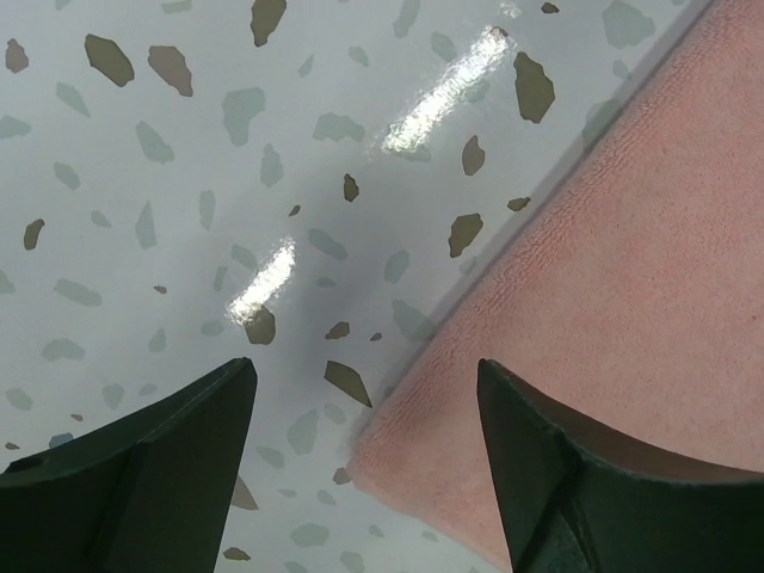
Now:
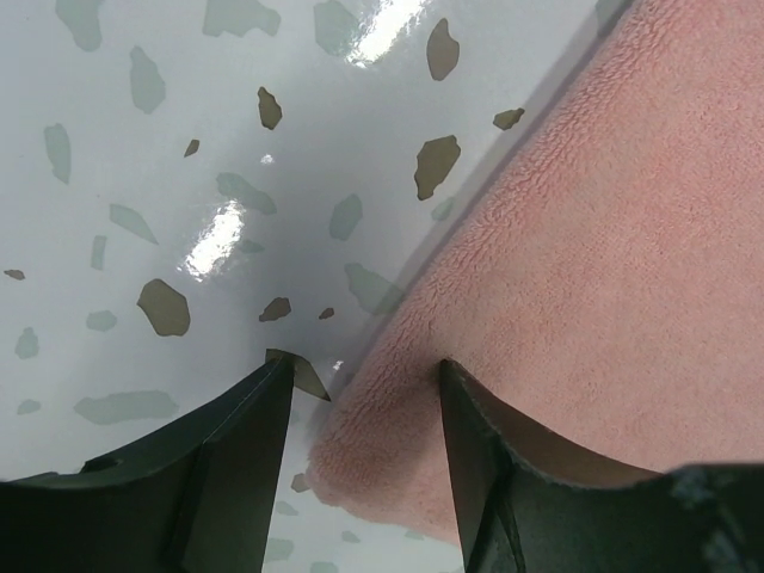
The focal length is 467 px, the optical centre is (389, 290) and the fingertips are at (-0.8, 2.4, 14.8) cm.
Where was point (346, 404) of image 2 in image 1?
[385, 411]
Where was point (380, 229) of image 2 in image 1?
[421, 277]
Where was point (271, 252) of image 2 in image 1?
[340, 287]
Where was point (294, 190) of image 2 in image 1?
[361, 244]
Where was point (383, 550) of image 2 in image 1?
[404, 547]
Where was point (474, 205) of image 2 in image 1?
[491, 267]
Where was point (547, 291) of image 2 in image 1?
[545, 335]
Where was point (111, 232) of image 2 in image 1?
[230, 264]
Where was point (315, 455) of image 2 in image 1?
[356, 451]
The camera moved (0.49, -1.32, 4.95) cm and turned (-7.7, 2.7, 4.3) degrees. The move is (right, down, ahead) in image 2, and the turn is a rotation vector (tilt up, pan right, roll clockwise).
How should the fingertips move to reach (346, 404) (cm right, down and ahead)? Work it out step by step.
Same point in image 1: (385, 411)
Lens distortion: small
Without the rotation = (385, 411) rotated by (7.7, -2.7, -4.3) degrees = (370, 347)
Parallax in y = 347 - 404 = -57 px
Pixels from centre = 347 - 290 = 57 px
Depth = (focal length · move down - pixels from centre · move ahead) / parallax = (467 · (-1.32) - 57 · 4.95) / (-57) = (-616.44 - 282.15) / (-57) = -898.59 / (-57) = 15.8 cm
Right of the camera = (x - centre x) · depth / focal length = (346 - 389) · 15.8 / 467 = -1.5 cm
Down from the camera = (y - centre y) · depth / focal length = (404 - 290) · 15.8 / 467 = 3.9 cm
Offset = (right, down, depth) - fingertips = (-1.5, 3.9, 15.8) - (-0.8, 2.4, 14.8) = (-0.7, 1.5, 1.0) cm
If I closed now, would that point be between the fingertips? maybe
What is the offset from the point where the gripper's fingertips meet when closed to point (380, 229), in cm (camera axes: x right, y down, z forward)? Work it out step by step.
Same point in image 1: (421, 277)
Lens distortion: small
Without the rotation = (421, 277) rotated by (7.7, -2.7, -4.3) degrees = (396, 212)
Parallax in y = 212 - 229 = -17 px
Pixels from centre = 212 - 290 = -78 px
Depth = (focal length · move down - pixels from centre · move ahead) / parallax = (467 · (-1.32) - (-78) · 4.95) / (-17) = (-616.44 - (-386.1)) / (-17) = -230.34 / (-17) = 13.5 cm
Right of the camera = (x - centre x) · depth / focal length = (380 - 389) · 13.5 / 467 = -0.3 cm
Down from the camera = (y - centre y) · depth / focal length = (229 - 290) · 13.5 / 467 = -1.8 cm
Offset = (right, down, depth) - fingertips = (-0.3, -1.8, 13.5) - (-0.8, 2.4, 14.8) = (0.5, -4.2, -1.3) cm
If I closed now, would that point be between the fingertips? no
